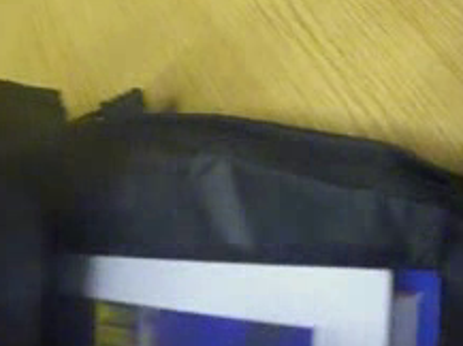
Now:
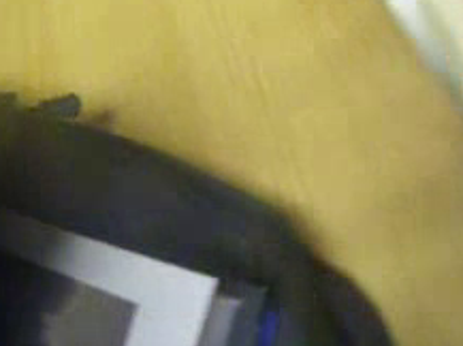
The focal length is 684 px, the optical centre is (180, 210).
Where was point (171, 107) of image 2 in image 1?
[238, 80]
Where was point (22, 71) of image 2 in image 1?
[65, 92]
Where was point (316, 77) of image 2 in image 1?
[383, 4]
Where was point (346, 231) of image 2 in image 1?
out of view
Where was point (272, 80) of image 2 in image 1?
[336, 20]
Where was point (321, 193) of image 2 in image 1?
[434, 122]
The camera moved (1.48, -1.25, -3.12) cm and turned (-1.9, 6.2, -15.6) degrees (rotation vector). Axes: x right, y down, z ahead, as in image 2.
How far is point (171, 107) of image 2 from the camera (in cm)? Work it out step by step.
Same point in image 1: (238, 80)
Lens distortion: too large to triangulate
Depth by eye ≈ 31.0 cm
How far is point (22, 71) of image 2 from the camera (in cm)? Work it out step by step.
Same point in image 1: (65, 92)
Lens distortion: too large to triangulate
Depth by eye ≈ 39.1 cm
